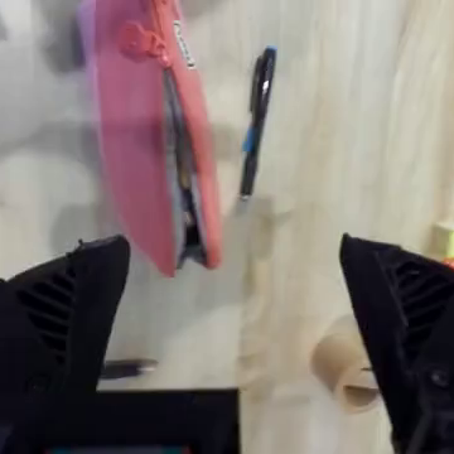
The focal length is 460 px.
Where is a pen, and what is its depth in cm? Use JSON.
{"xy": [265, 63], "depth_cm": 39.6}
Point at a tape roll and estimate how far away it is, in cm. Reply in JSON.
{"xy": [341, 360], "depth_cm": 45.4}
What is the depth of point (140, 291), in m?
0.423
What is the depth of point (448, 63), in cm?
45.1
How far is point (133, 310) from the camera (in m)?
0.425
